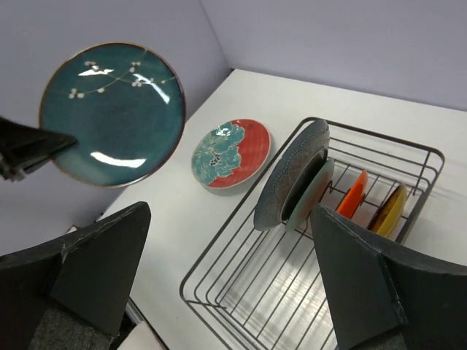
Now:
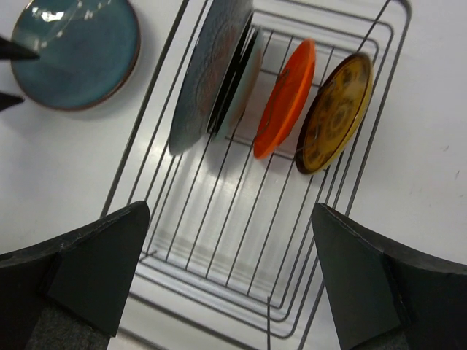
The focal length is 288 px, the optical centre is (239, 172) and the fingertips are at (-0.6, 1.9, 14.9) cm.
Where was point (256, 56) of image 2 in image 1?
[323, 175]
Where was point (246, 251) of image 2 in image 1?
[294, 329]
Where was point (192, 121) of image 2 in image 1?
[270, 204]
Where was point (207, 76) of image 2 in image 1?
[283, 177]
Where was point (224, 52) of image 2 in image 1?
[297, 167]
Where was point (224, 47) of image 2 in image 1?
[297, 164]
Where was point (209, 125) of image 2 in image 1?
[282, 213]
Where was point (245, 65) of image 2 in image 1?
[313, 178]
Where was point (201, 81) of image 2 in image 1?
[279, 179]
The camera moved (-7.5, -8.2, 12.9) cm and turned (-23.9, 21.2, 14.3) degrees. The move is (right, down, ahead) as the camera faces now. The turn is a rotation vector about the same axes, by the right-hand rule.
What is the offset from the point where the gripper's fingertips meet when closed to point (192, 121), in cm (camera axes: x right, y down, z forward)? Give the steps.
Match in image 1: (270, 204)
Lens distortion: small
Corrected for the turn = (270, 204) rotated by (23.9, -21.2, -14.3) degrees = (151, 85)
Disparity in x = 151 - 192 = -41 px
Pixels from centre = 151 - 239 = -88 px
Depth = (focal length · move right - pixels from centre · move ahead) / disparity = (288 · (-7.5) - (-88) · 12.9) / (-41) = (-2160 - (-1135.2)) / (-41) = -1024.8 / (-41) = 25.0 cm
Right of the camera = (x - centre x) · depth / focal length = (192 - 239) · 25.0 / 288 = -4.1 cm
Down from the camera = (y - centre y) · depth / focal length = (121 - 172) · 25.0 / 288 = -4.4 cm
Offset = (right, down, depth) - fingertips = (-4.1, -4.4, 25.0) - (-0.6, 1.9, 14.9) = (-3.5, -6.3, 10.1) cm
Between the fingers? no
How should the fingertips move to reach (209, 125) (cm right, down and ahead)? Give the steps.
Match in image 1: (282, 213)
Lens distortion: small
Corrected for the turn = (282, 213) rotated by (23.9, -21.2, -14.3) degrees = (167, 92)
Disparity in x = 167 - 209 = -42 px
Pixels from centre = 167 - 239 = -72 px
Depth = (focal length · move right - pixels from centre · move ahead) / disparity = (288 · (-7.5) - (-72) · 12.9) / (-42) = (-2160 - (-928.8)) / (-42) = -1231.2 / (-42) = 29.3 cm
Right of the camera = (x - centre x) · depth / focal length = (209 - 239) · 29.3 / 288 = -3.1 cm
Down from the camera = (y - centre y) · depth / focal length = (125 - 172) · 29.3 / 288 = -4.8 cm
Offset = (right, down, depth) - fingertips = (-3.1, -4.8, 29.3) - (-0.6, 1.9, 14.9) = (-2.5, -6.7, 14.4) cm
Between the fingers? no
